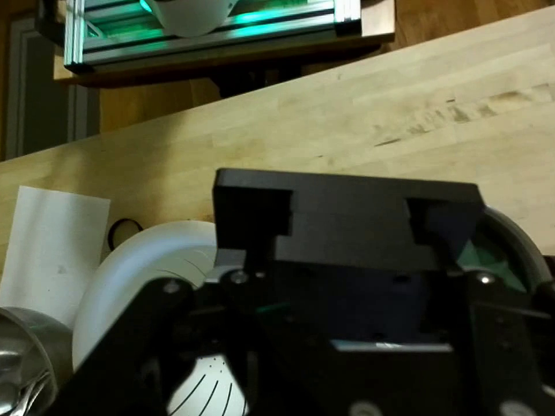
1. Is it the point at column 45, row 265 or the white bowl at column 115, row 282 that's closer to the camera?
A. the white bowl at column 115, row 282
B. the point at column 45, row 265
A
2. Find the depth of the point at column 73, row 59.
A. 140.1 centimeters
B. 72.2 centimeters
B
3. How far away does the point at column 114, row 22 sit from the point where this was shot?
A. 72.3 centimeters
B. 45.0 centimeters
A
